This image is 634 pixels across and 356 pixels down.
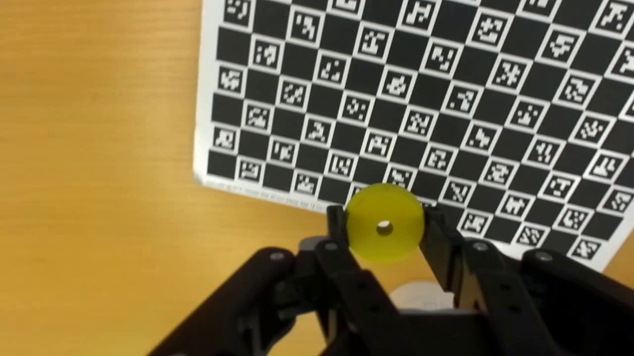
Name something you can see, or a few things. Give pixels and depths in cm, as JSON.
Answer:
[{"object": "yellow disc", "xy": [384, 202], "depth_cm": 16.3}]

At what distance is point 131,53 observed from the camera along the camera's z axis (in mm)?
236

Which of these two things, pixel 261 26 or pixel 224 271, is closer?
pixel 261 26

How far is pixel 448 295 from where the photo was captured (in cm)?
27.5

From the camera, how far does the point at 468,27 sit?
0.202 m

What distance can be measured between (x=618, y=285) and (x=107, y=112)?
28.6 centimetres

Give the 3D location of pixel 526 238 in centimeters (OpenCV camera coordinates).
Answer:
(14.7, 4.1, 25.6)

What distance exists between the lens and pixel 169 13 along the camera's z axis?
225mm

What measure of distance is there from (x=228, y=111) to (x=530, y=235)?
225mm

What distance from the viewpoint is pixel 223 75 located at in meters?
0.227

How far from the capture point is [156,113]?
0.250 metres

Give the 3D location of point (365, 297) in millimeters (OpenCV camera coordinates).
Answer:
(12, 30, 92)

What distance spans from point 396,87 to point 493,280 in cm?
14.7

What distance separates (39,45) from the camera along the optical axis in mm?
239

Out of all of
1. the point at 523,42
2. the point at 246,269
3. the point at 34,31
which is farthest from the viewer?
the point at 34,31

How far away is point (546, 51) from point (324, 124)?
132mm

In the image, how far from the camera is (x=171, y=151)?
0.259 meters

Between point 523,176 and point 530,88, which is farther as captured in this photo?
point 523,176
